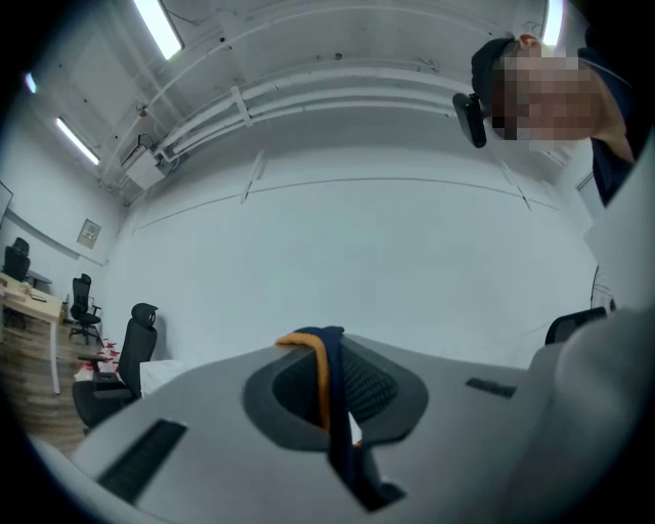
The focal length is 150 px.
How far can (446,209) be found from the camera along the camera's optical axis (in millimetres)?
795

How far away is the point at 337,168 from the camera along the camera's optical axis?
1039mm

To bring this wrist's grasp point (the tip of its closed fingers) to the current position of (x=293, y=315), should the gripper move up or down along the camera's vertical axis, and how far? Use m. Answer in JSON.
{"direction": "down", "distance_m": 0.216}

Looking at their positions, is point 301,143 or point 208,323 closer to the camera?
point 208,323

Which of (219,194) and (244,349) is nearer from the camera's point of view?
(244,349)

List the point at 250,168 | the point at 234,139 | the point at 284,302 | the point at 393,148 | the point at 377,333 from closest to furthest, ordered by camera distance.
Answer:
1. the point at 377,333
2. the point at 284,302
3. the point at 393,148
4. the point at 250,168
5. the point at 234,139

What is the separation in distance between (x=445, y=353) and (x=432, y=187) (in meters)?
0.995

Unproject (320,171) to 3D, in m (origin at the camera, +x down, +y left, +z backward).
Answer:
(-0.661, 0.036, -1.051)

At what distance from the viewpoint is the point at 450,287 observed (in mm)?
641

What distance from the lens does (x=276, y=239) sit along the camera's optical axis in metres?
0.889

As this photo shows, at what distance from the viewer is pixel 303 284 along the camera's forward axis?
0.766 m

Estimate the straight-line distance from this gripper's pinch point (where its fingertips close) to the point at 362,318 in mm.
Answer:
614

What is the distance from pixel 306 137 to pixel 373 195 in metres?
1.051

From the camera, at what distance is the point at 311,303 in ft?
2.376

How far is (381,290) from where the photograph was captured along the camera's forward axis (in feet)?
2.283

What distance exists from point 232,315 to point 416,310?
0.948m

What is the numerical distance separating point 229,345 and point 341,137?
183.4 centimetres

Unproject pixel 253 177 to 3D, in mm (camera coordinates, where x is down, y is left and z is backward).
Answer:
(-713, 622, -1162)

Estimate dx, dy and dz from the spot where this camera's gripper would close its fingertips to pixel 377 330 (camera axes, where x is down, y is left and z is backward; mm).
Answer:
(258, -221, -525)

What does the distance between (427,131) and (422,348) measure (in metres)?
1.941

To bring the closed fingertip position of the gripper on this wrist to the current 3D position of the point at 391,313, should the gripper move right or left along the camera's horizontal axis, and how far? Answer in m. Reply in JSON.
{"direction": "right", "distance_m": 0.291}

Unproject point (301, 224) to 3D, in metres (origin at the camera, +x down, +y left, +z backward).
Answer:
(-0.213, 0.145, -0.899)

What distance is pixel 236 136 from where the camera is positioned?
1.652m

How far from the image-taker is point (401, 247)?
0.755 meters

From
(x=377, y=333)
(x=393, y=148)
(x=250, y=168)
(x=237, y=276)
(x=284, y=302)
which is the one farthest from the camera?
(x=250, y=168)

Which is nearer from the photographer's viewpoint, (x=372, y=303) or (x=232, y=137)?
(x=372, y=303)

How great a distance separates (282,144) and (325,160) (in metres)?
0.608
